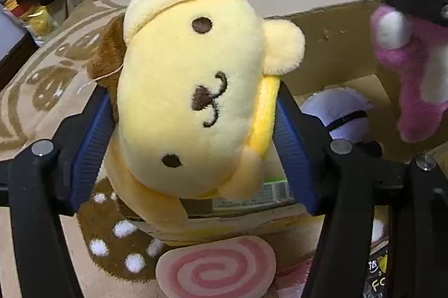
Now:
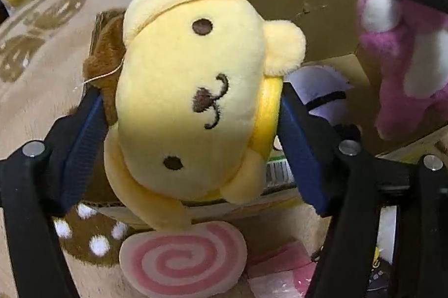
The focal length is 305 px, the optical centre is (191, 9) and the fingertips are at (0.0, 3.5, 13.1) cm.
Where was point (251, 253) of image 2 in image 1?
[279, 265]
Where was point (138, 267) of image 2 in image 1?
[174, 280]
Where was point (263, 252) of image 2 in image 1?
[291, 264]
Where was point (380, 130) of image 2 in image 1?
[402, 133]
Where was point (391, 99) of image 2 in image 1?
[410, 106]
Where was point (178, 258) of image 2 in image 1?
[211, 271]
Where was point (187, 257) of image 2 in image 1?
[220, 270]
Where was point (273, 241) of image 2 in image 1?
[299, 255]
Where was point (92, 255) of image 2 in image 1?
[127, 272]
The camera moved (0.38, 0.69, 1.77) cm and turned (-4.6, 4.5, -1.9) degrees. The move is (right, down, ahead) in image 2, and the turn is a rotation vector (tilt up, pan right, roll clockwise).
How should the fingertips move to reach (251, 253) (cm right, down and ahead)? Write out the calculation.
Match in image 1: (279, 265)
Lens distortion: too large to triangulate
Estimated depth ≈ 16.8 cm
Right of the camera ≈ 4.4 cm
Down from the camera ≈ 18.0 cm
From the fingertips = (right, down, depth) - fingertips = (4.4, 18.0, 16.8) - (0.0, 3.5, 13.1) = (4.4, 14.5, 3.7) cm
Would closing now pinch that exact spot? no
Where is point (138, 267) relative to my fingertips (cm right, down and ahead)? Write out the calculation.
Match in image 1: (174, 280)
Lens distortion: too large to triangulate
Estimated depth ≈ 13.1 cm
Right of the camera ≈ -3.1 cm
Down from the camera ≈ 15.5 cm
From the fingertips = (right, down, depth) - fingertips = (-3.1, 15.5, 13.1) - (0.0, 3.5, 13.1) = (-3.1, 12.0, 0.0) cm
Would closing now pinch that exact spot? no
